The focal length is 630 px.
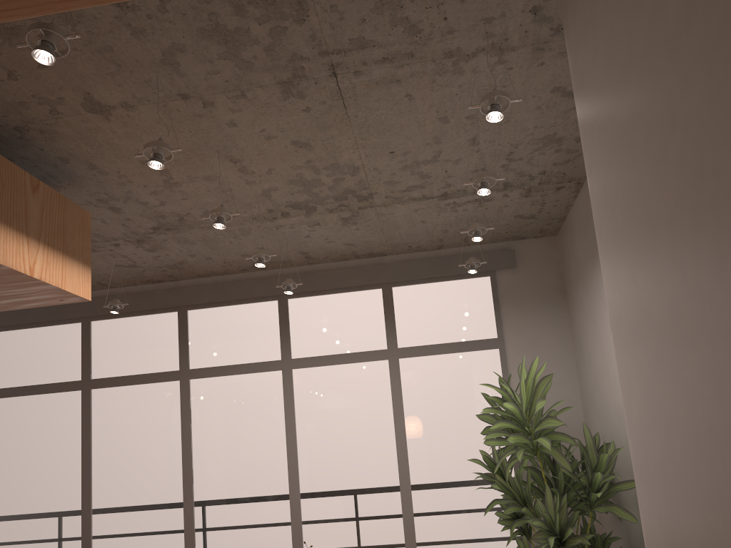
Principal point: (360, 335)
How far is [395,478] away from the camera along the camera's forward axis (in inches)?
224

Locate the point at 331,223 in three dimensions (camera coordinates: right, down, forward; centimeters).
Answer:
(-24, -90, 510)

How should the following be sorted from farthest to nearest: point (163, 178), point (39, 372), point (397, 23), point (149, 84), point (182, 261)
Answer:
point (39, 372) → point (182, 261) → point (163, 178) → point (149, 84) → point (397, 23)

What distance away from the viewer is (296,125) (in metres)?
3.56

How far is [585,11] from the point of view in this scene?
1.73 m

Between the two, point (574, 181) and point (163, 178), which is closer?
point (163, 178)

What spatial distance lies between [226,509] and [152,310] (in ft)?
6.87

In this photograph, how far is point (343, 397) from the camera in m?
5.88

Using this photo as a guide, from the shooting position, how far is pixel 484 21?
2801 mm

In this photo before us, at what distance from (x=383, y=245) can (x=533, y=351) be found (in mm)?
1668

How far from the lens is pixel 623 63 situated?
57.9 inches

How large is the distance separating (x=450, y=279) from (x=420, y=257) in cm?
37

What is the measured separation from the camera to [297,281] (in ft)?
20.0

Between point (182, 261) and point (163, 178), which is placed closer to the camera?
point (163, 178)

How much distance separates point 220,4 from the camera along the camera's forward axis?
2.57m

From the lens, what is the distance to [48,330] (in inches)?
252

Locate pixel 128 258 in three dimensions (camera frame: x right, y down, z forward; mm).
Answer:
(-2044, -672, 5534)

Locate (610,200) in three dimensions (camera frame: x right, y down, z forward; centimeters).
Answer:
(67, -36, 168)

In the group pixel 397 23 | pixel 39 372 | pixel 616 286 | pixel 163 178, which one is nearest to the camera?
pixel 616 286

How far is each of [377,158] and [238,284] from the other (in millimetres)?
2579

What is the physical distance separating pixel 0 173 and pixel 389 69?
202 cm

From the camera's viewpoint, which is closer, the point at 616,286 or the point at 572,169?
the point at 616,286

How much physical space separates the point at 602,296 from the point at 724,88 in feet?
12.2
